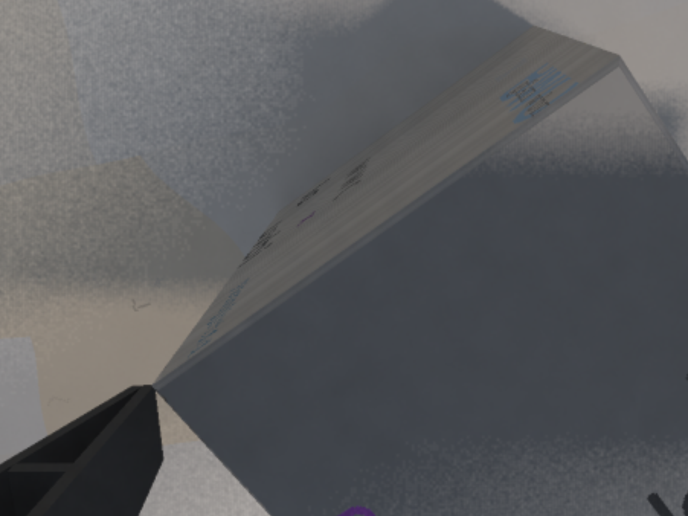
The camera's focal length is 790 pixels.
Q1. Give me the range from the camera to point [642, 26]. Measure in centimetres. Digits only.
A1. 15.2

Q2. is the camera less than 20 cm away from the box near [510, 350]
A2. yes

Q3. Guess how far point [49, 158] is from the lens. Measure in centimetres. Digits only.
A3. 17.6

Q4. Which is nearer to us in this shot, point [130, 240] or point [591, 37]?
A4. point [591, 37]

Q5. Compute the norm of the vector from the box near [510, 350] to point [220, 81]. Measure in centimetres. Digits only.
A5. 9.9

